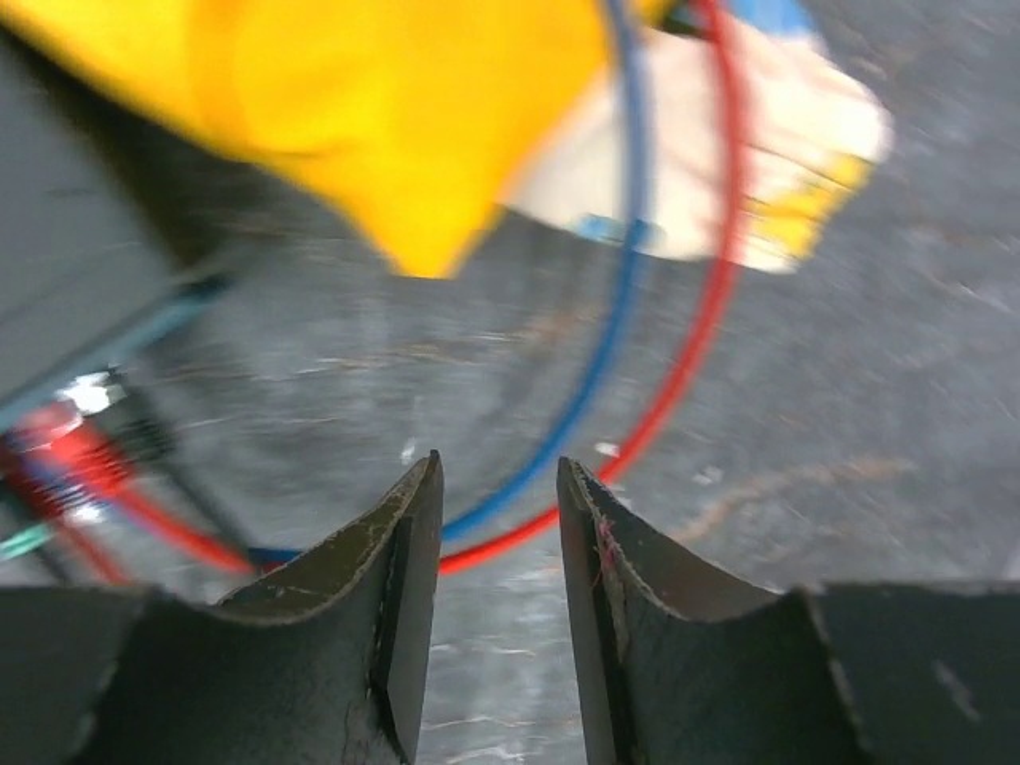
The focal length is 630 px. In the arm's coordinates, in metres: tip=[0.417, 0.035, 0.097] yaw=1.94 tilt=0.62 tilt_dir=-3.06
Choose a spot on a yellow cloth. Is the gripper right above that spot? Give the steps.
Yellow cloth: at (402, 110)
Spot straight below the gripper: (455, 381)
Error right in the picture: about -0.017 m
Error up in the picture: about 0.083 m
Picture right, in the arm's axes = (cos(yaw), sin(yaw)) = (cos(1.94), sin(1.94)) = (-0.361, 0.933)
Picture up, in the arm's axes = (-sin(yaw), cos(yaw)) = (-0.933, -0.361)
Move = error right * picture right + error up * picture up = -0.017 * (-0.361, 0.933) + 0.083 * (-0.933, -0.361) = (-0.071, -0.046) m
Target = tip + move = (0.417, 0.035) + (-0.071, -0.046) = (0.346, -0.011) m
Length of the move = sqrt((-0.071)^2 + (-0.046)^2) = 0.085 m
Lined up (within 0.02 m)? 0.085 >= 0.02, so no
